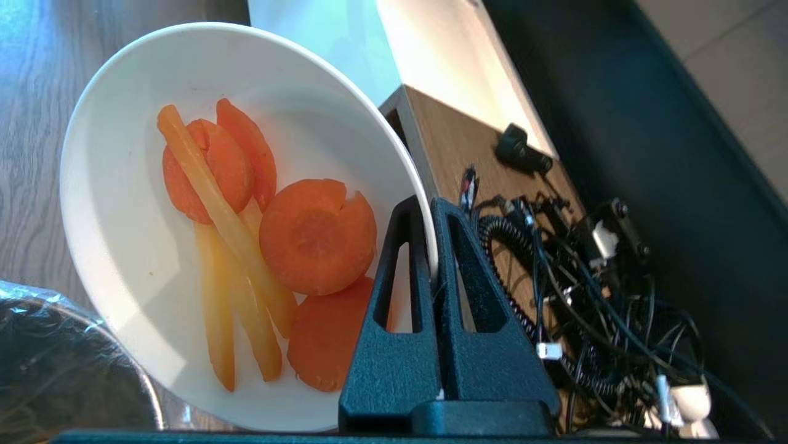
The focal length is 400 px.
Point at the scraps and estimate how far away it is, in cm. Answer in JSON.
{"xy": [314, 237], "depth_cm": 14.6}
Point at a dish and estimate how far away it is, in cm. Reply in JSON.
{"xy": [124, 246], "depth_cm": 14.5}
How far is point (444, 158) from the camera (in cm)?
44.3
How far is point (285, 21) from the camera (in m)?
0.753
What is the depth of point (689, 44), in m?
0.596
